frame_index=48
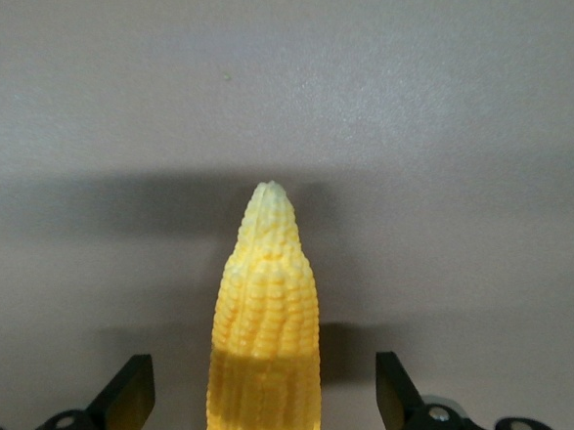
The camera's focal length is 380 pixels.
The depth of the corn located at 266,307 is 13cm.
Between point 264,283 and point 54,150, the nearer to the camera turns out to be point 264,283.
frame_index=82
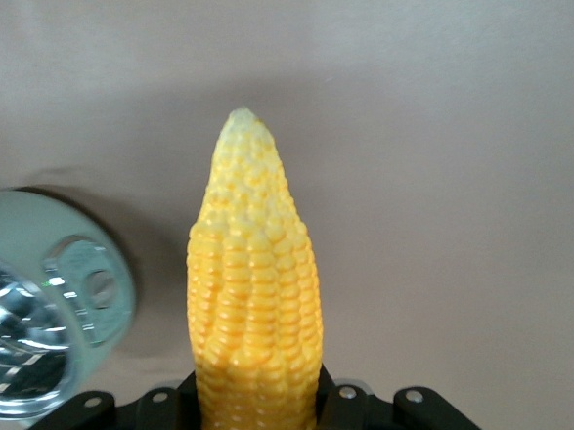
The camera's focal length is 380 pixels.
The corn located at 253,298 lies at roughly 12cm from the camera.
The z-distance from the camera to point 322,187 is 41cm.
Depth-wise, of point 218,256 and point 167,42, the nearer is point 218,256.
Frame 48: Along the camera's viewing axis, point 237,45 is 15cm out.
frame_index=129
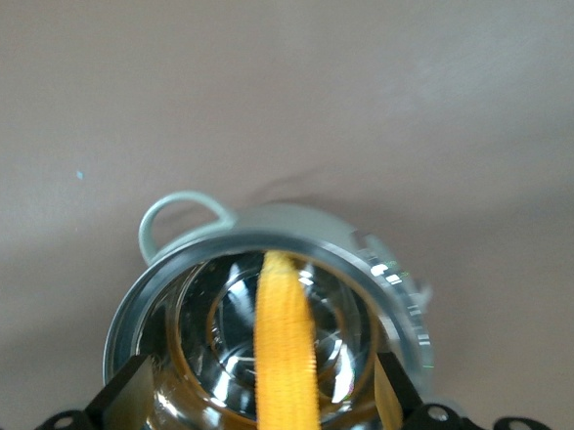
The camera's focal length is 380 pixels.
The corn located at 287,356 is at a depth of 29cm.
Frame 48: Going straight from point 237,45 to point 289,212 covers 7cm.
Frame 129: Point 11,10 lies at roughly 38cm from the camera.
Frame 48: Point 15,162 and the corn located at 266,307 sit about 13cm from each other.
